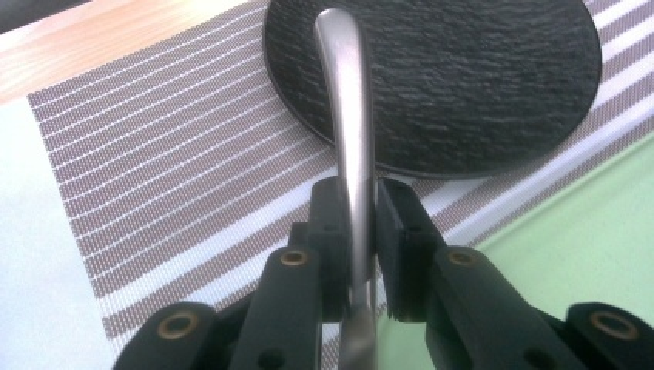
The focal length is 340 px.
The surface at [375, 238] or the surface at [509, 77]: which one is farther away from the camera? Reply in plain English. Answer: The surface at [509, 77] sits farther back.
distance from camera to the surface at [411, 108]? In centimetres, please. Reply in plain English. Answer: About 19.8 centimeters.
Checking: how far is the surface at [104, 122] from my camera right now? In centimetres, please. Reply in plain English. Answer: Roughly 21.2 centimeters from the viewpoint.
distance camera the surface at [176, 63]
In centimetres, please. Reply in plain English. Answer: It's roughly 22.9 centimeters from the lens.
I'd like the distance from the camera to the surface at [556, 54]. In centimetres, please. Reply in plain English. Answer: It's roughly 20.8 centimeters from the lens.
